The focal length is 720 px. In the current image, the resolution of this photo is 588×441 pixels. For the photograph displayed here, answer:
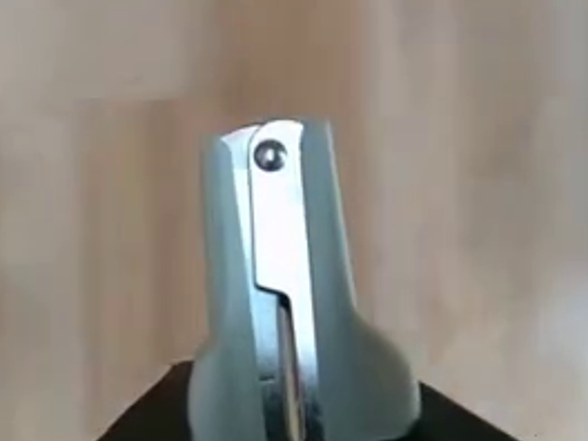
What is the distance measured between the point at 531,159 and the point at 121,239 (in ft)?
0.322

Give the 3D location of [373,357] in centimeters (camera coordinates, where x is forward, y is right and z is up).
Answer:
(9.4, 1.0, -1.8)

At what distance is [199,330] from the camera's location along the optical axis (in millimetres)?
155

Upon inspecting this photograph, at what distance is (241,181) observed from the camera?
0.331 feet

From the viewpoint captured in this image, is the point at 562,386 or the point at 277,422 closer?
the point at 277,422

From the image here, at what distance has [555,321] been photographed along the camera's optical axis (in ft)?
0.595

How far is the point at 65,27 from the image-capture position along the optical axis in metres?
0.145

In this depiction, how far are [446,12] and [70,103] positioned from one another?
0.284 ft

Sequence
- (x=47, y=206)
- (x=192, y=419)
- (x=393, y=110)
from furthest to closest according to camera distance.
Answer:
(x=393, y=110) > (x=47, y=206) > (x=192, y=419)

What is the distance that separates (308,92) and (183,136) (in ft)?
0.096

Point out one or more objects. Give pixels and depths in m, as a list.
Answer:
- silver staple remover [275, 290]: 0.096 m

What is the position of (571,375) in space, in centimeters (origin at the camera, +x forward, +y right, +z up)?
(18.3, 6.9, -3.9)

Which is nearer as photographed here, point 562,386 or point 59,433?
point 59,433

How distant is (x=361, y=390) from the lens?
9.2 centimetres

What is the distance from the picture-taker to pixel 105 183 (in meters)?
0.148

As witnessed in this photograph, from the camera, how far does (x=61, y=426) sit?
5.79 inches

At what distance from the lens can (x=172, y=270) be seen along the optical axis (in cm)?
15.3

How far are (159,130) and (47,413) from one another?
65 mm
